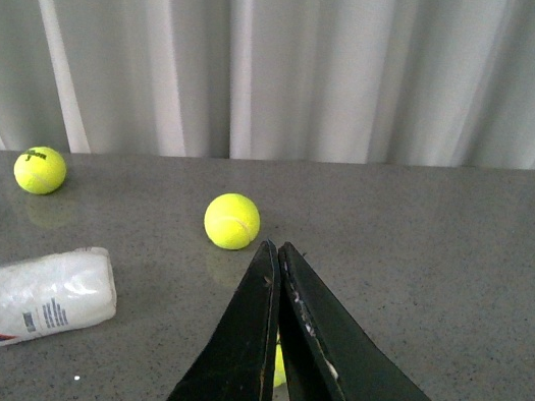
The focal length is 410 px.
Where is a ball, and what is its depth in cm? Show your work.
Location: (40, 167)
Edges: (40, 147), (40, 193)
Size in the image = 193 - 147 = 46 px
Physical size ≈ 6.8 cm
Depth = focal length × physical size / size in the image = 410 × 6.8 / 46 = 60.6 cm
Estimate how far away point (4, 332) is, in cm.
34.5
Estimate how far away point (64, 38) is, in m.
0.596
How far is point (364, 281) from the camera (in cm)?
46.6
